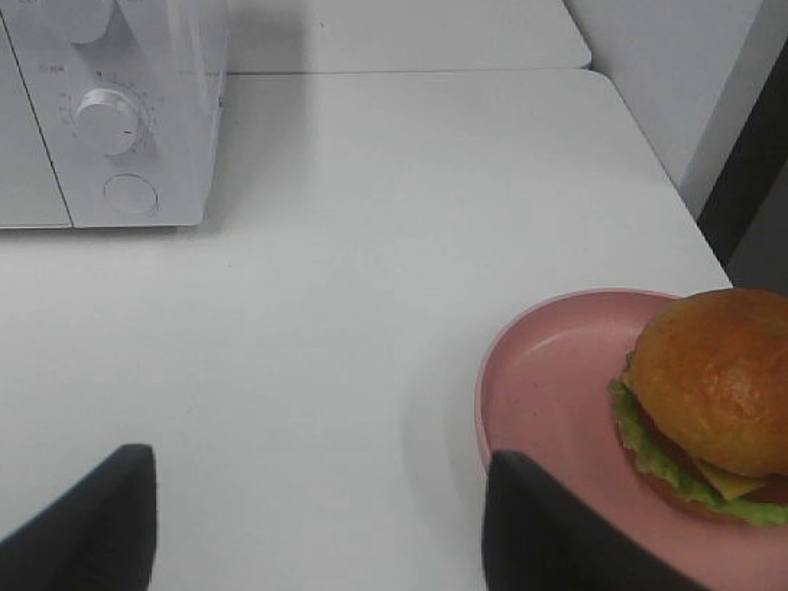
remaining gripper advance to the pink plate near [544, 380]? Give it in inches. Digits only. 11.3
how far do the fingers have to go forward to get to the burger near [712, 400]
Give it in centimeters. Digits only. 18.9
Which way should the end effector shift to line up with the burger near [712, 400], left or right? right
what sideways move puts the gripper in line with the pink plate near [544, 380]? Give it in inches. 5.4 right
